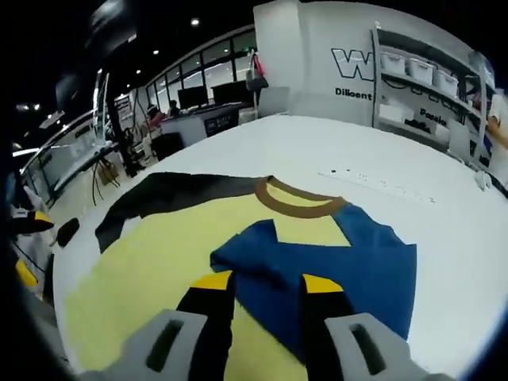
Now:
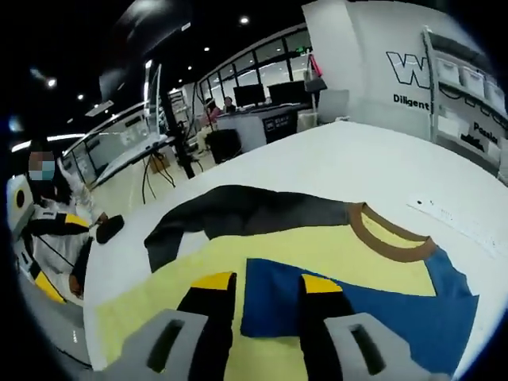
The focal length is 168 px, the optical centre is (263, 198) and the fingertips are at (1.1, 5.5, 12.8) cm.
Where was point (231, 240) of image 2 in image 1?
[158, 216]
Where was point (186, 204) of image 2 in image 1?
[126, 194]
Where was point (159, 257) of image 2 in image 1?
[107, 240]
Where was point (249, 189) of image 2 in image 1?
[171, 174]
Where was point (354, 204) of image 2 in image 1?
[261, 178]
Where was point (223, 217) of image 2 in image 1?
[153, 201]
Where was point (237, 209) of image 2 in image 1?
[163, 194]
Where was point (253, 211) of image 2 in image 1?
[175, 193]
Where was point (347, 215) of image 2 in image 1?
[253, 186]
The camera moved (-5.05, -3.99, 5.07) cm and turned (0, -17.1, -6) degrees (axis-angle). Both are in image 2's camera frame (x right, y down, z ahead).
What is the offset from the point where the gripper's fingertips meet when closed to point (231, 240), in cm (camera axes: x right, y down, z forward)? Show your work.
In image 1: (158, 216)
Lens distortion: large, but it has little effect on this depth
Without the rotation = (158, 216) rotated by (0, 17.1, 6) degrees = (217, 206)
Disparity in y = 206 - 240 = -34 px
Pixels from centre = 206 - 198 = 8 px
Depth = (focal length · move down - pixels from centre · move ahead) / disparity = (168 · (-3.99) - 8 · 5.07) / (-34) = (-670.32 - 40.56) / (-34) = -710.88 / (-34) = 20.9 cm
Right of the camera = (x - centre x) · depth / focal length = (231 - 263) · 20.9 / 168 = -4.0 cm
Down from the camera = (y - centre y) · depth / focal length = (240 - 198) · 20.9 / 168 = 5.2 cm
From the fingertips = (right, down, depth) - fingertips = (-4.0, 5.2, 20.9) - (1.1, 5.5, 12.8) = (-5.1, -0.3, 8.1) cm
If I closed now, would that point be between the fingertips? no
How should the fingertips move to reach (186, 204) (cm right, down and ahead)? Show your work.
In image 1: (126, 194)
Lens distortion: too large to triangulate
Depth by eye ≈ 25.7 cm
Right of the camera ≈ -12.6 cm
Down from the camera ≈ 0.9 cm
From the fingertips = (right, down, depth) - fingertips = (-12.6, 0.9, 25.7) - (1.1, 5.5, 12.8) = (-13.7, -4.6, 12.9) cm
If I closed now, would that point be between the fingertips? no
